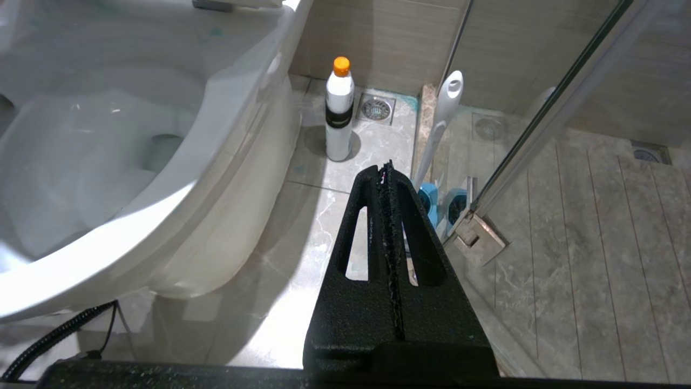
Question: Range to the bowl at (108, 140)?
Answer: The camera is separated from the bowl at (108, 140) by 0.563 m.

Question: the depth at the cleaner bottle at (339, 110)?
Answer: In this image, the depth of the cleaner bottle at (339, 110) is roughly 0.726 m.

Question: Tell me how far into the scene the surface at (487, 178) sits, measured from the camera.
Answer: Measured from the camera, the surface at (487, 178) is 0.421 m away.

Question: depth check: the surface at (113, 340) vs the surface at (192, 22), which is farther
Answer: Checking the surface at (113, 340) against the surface at (192, 22), the farther from the camera turns out to be the surface at (113, 340).

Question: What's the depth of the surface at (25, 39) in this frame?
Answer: The distance from the camera to the surface at (25, 39) comes out to 0.481 m.

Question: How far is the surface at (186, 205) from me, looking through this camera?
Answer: The surface at (186, 205) sits 0.377 m from the camera.

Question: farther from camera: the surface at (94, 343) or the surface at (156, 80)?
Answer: Checking the surface at (94, 343) against the surface at (156, 80), the farther from the camera turns out to be the surface at (94, 343).

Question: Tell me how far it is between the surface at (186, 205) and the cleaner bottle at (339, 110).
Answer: As the crow flies, the surface at (186, 205) to the cleaner bottle at (339, 110) is 0.427 m.

